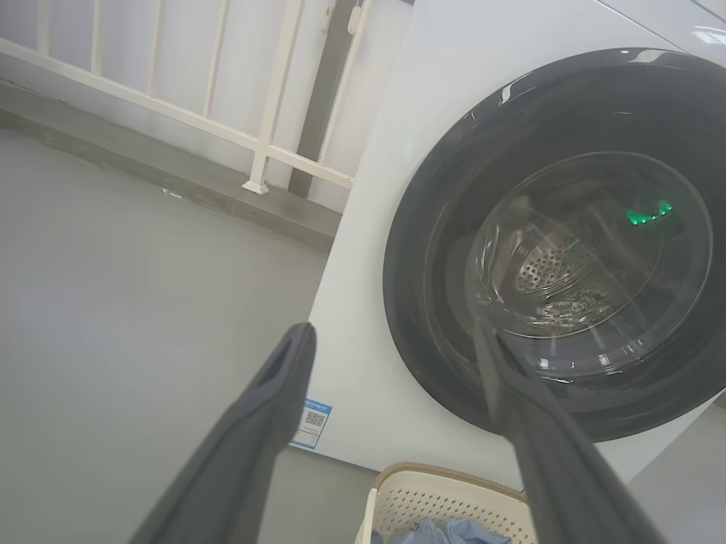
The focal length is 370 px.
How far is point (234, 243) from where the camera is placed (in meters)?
1.175

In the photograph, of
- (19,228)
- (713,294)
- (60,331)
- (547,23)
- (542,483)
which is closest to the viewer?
(542,483)

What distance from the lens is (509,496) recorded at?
20.45 inches

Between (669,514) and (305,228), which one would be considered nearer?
(669,514)

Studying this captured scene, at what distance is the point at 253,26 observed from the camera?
3.835 ft

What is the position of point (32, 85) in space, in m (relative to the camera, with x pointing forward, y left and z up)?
(1.378, 1.140, 0.647)

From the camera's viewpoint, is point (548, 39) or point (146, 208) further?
point (146, 208)

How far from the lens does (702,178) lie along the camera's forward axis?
35.1 centimetres

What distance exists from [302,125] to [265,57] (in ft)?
0.709

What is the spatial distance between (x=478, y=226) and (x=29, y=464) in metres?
0.654

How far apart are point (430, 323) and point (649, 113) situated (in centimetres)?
31.4

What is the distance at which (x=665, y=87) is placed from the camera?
12.30 inches

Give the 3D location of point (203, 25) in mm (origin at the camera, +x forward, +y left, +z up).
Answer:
(1182, 477, 740)

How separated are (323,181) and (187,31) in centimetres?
58.9

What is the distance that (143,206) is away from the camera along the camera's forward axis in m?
1.191

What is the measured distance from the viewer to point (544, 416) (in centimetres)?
6.6

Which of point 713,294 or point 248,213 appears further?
point 248,213

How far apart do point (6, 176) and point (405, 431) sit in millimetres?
1265

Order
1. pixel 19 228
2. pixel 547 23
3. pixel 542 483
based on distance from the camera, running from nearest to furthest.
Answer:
1. pixel 542 483
2. pixel 547 23
3. pixel 19 228

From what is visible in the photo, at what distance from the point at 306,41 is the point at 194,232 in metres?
0.673

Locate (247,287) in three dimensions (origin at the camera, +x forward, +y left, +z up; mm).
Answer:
(1005, 297, -42)

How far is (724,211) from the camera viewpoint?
0.358 meters

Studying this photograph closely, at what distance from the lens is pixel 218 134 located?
1.306 m
